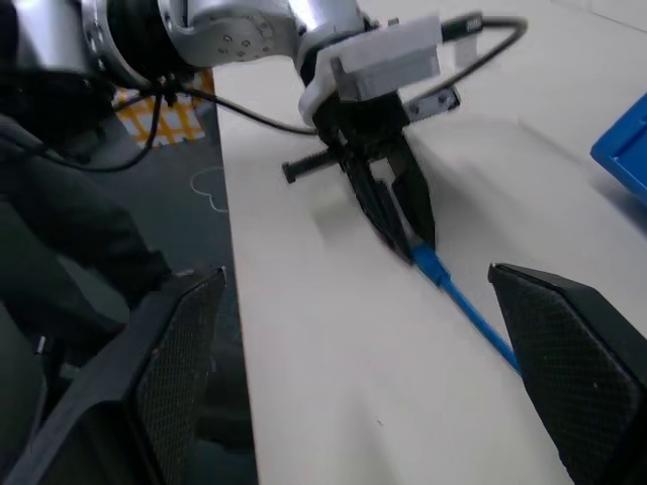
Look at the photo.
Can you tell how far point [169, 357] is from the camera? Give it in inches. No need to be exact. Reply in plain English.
The range from the camera to point [169, 357] is 3in.

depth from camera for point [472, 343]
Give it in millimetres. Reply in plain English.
The z-distance from the camera to point [472, 343] is 202mm.

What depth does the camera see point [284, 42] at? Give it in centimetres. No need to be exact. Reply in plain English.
The depth of point [284, 42] is 26cm.

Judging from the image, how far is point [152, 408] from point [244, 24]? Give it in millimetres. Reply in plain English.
From point [152, 408] to point [244, 24] it is 243mm.

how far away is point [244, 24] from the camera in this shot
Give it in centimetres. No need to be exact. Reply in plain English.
From the viewpoint of this photo, point [244, 24] is 24cm away.

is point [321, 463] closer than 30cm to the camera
Yes

